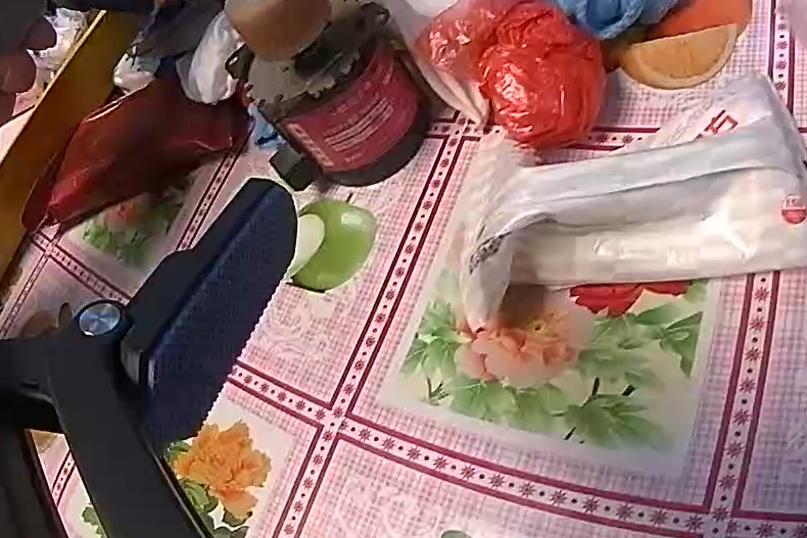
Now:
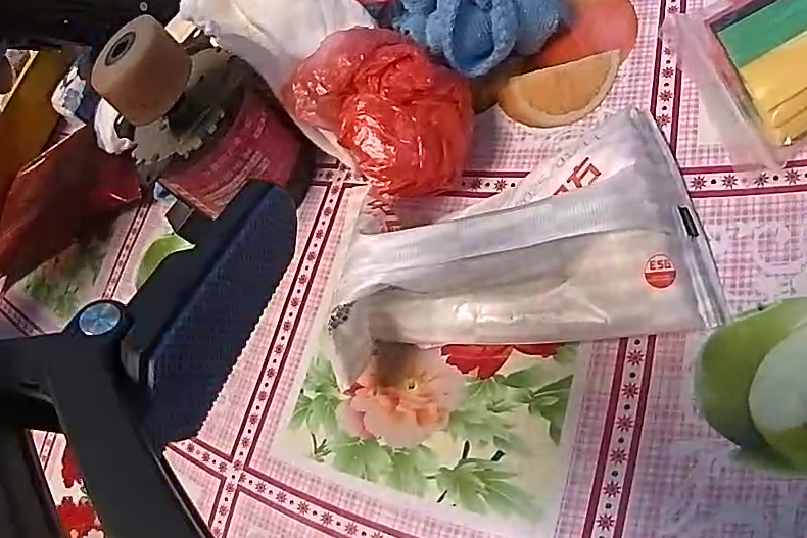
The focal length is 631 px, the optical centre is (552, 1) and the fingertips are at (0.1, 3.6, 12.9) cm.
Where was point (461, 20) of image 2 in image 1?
out of view
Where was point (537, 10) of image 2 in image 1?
out of view
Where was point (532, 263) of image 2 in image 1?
[681, 199]
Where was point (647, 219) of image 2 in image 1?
[784, 162]
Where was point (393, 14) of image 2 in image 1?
out of view
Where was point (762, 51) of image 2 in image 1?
out of view
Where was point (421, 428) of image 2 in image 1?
[548, 367]
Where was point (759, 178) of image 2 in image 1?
out of view
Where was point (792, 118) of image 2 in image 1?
out of view
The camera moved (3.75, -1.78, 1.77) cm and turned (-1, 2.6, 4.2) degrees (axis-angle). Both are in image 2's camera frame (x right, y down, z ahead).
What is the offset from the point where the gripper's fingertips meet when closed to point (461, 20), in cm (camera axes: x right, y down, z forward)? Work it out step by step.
In image 1: out of view, so can't triangulate
Estimated depth ≈ 22.3 cm
Right of the camera = (x − centre x) × depth / focal length = (461 − 552) × 22.3 / 631 = -3.2 cm
Down from the camera = (y − centre y) × depth / focal length = (20 − 1) × 22.3 / 631 = 0.7 cm
Offset = (right, down, depth) − fingertips = (-3.2, 0.7, 22.3) − (0.1, 3.6, 12.9) = (-3.3, -2.9, 9.4) cm
Would the fingertips close on that exact spot? no
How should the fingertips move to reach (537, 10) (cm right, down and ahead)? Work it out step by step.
In image 1: out of view, so can't triangulate
Estimated depth ≈ 22.9 cm
Right of the camera = (x − centre x) × depth / focal length = (537 − 552) × 22.9 / 631 = -0.5 cm
Down from the camera = (y − centre y) × depth / focal length = (10 − 1) × 22.9 / 631 = 0.3 cm
Offset = (right, down, depth) − fingertips = (-0.5, 0.3, 22.9) − (0.1, 3.6, 12.9) = (-0.6, -3.3, 10.0) cm
Would the fingertips close on that exact spot? no
